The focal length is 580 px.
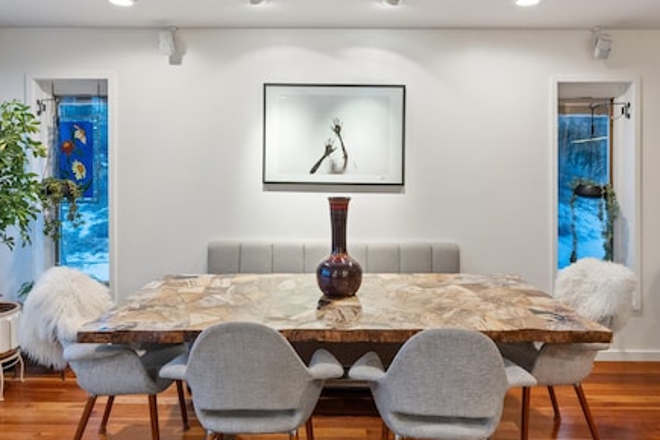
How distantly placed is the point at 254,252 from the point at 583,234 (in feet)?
8.00

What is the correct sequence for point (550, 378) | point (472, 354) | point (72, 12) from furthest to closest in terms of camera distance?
point (72, 12)
point (550, 378)
point (472, 354)

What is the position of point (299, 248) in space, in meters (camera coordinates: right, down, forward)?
(-0.21, 0.20, 4.04)

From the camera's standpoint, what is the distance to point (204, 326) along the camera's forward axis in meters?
2.08

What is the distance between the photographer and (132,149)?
13.7ft

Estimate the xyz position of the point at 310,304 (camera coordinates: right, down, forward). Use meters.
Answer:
(-0.08, 0.36, 2.49)

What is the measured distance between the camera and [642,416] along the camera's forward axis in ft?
10.1

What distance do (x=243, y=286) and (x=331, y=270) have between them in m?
0.58

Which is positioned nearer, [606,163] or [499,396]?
[499,396]

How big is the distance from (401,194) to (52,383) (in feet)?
8.65

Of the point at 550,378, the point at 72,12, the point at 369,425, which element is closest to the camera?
the point at 550,378

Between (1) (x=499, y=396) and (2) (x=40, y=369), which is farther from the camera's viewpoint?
(2) (x=40, y=369)

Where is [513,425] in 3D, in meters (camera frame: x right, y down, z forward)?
(0.96, 1.07, 2.97)

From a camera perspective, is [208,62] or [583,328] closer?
[583,328]

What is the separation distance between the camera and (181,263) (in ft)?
13.7

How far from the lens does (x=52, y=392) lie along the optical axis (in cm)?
350

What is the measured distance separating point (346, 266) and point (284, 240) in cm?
159

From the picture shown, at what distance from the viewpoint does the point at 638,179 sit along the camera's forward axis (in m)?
4.10

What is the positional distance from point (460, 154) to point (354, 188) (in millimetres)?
798

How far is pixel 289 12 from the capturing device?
3796mm

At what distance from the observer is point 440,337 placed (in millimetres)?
1795

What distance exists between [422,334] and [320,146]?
2528 millimetres

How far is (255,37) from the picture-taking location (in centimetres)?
417
